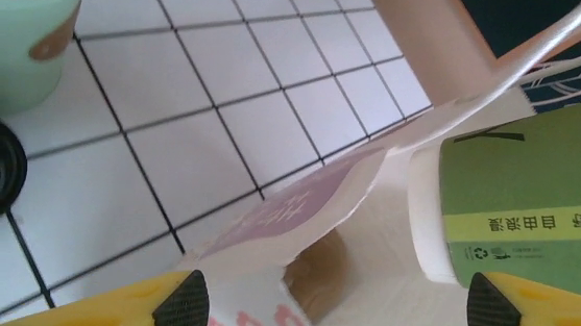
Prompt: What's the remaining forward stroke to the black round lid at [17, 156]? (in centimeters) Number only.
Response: 18.4

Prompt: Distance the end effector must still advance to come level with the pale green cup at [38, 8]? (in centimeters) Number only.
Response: 17.7

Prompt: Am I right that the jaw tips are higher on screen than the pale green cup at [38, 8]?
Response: no

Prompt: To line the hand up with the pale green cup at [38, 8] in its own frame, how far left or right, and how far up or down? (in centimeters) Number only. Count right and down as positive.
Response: -17.3, -3.6

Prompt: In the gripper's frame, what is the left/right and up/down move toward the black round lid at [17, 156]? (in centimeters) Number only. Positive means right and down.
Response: -22.5, 6.6

